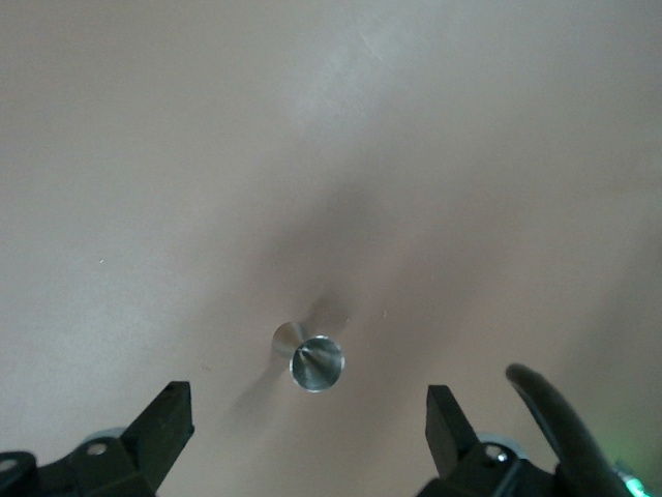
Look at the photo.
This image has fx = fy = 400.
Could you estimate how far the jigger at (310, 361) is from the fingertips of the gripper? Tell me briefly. 20.0 cm away.
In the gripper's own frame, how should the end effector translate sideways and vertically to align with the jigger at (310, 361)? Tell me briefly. Go 1.1 cm left and 5.3 cm down.
